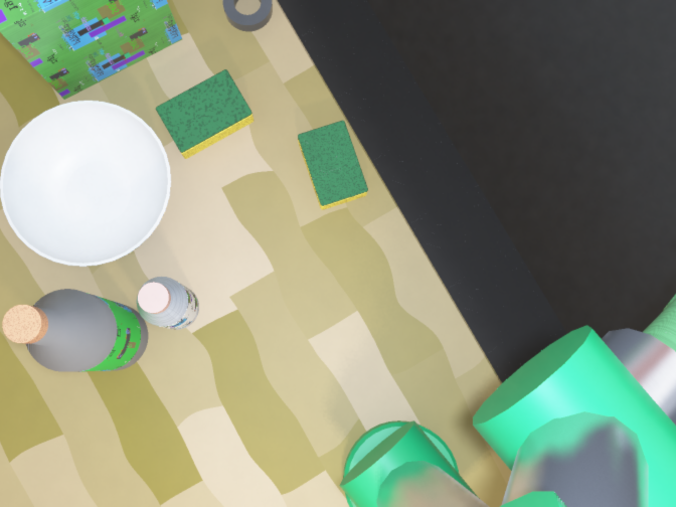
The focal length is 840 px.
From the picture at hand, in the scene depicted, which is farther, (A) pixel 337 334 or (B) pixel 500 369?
(B) pixel 500 369

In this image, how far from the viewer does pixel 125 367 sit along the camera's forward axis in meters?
0.94

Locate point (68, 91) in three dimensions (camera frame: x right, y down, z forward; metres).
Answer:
(-0.312, -0.188, 0.972)

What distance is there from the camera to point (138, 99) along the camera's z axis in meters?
0.99

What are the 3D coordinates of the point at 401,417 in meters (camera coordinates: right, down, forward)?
(0.073, 0.187, 0.948)

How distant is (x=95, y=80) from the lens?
0.98 meters

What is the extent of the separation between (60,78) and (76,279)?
0.740 feet

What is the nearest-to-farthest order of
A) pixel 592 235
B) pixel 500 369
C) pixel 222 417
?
pixel 222 417, pixel 592 235, pixel 500 369

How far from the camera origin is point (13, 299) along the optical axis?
0.95m

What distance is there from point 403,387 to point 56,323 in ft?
1.36

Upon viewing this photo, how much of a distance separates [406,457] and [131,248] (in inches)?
14.63

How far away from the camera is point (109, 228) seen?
3.161 ft

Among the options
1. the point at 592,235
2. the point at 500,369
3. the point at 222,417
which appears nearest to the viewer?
the point at 222,417

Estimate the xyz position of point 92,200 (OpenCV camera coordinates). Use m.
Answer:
(-0.284, -0.061, 0.968)

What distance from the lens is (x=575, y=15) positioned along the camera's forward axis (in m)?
0.98

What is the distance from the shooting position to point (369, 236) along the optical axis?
3.198ft

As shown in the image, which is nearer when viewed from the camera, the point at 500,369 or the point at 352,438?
the point at 352,438

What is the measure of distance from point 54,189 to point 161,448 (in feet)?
1.05

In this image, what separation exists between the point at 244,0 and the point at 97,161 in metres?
0.26

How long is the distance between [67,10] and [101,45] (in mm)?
99

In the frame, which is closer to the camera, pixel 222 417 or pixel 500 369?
pixel 222 417

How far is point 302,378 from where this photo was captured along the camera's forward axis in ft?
3.12

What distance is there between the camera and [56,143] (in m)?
0.96
